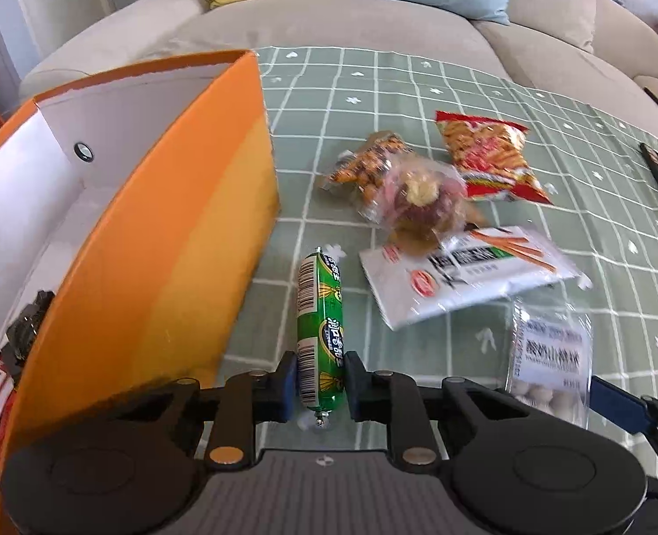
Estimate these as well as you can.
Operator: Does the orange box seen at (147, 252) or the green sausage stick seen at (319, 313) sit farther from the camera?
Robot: The green sausage stick
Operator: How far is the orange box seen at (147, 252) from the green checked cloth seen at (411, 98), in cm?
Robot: 32.6 centimeters
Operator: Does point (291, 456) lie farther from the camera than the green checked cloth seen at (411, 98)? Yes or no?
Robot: No
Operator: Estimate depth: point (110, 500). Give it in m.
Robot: 0.038 meters
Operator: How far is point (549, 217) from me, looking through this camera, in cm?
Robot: 22.7 centimeters
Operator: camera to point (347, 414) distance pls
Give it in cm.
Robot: 15.4 centimeters
